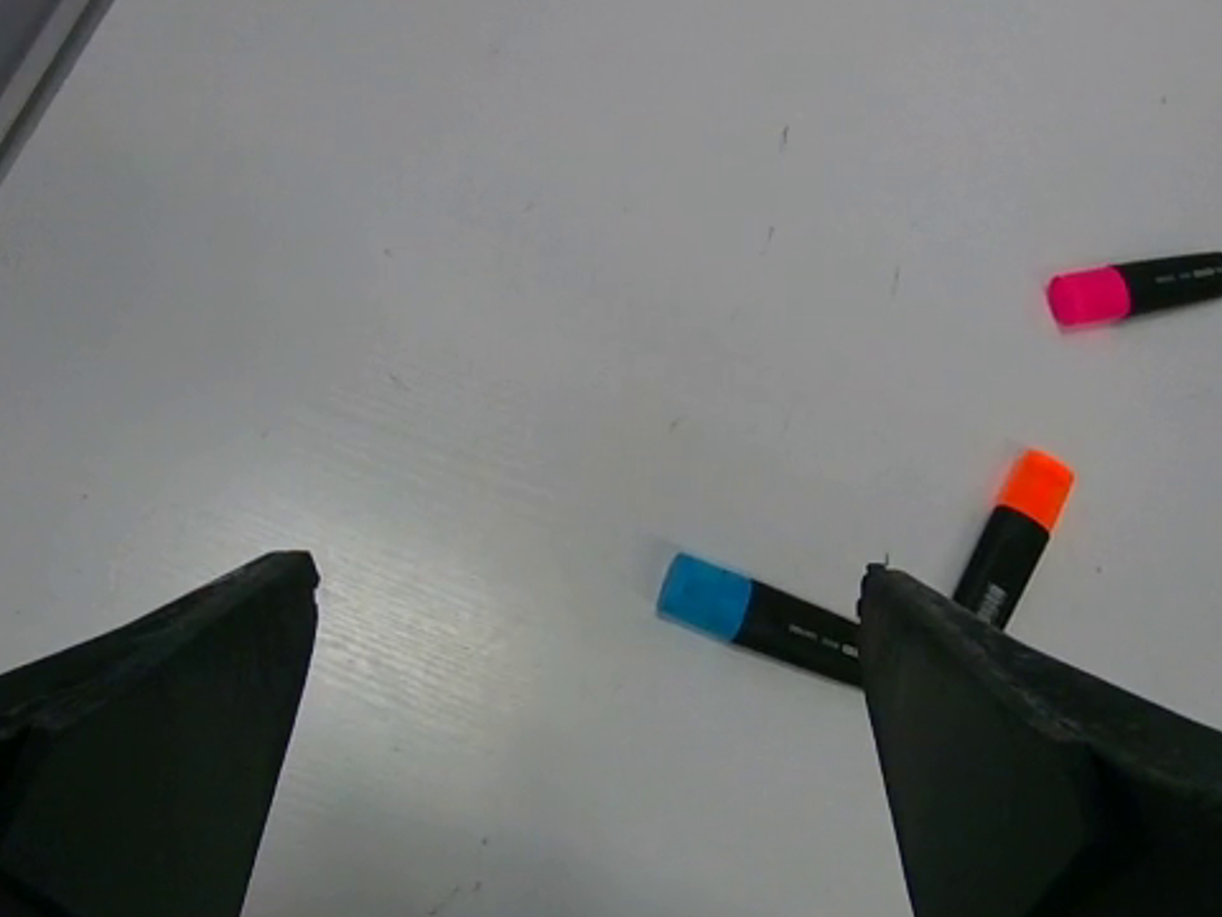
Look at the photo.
| the blue cap located at [709, 599] depth from viewpoint (cm) | 39.4 |
| the blue cap located at [709, 599] grip opening (cm) | 3.4 |
